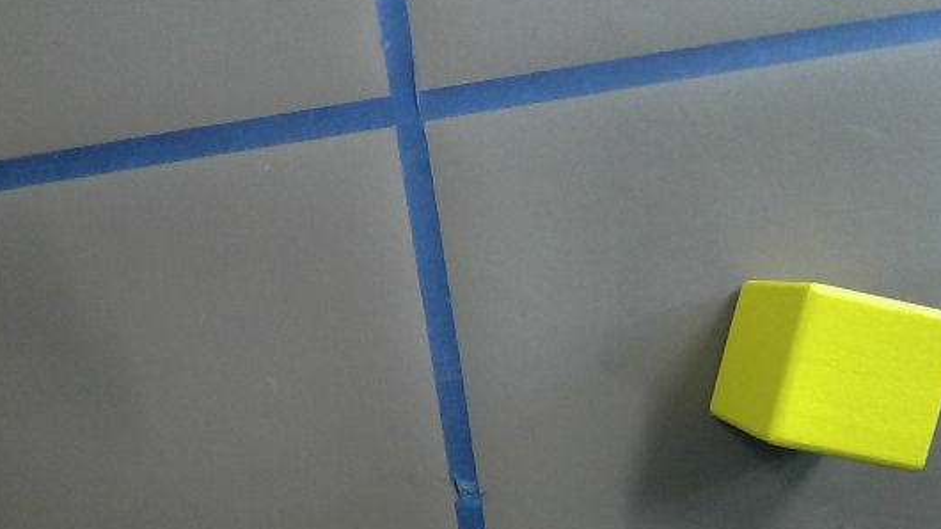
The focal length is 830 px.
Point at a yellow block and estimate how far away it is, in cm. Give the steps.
Position in the image: (831, 370)
Opposite edges: (818, 452), (853, 292)
Apparent span = sqrt((853 - 818)**2 + (452 - 292)**2) = 164 px
Physical span ~ 4.8 cm
Depth = focal length * physical span / apparent span = 830 * 4.8 / 164 = 24.3 cm
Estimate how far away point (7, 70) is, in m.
0.272
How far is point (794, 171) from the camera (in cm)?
28.3
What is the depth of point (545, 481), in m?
0.297
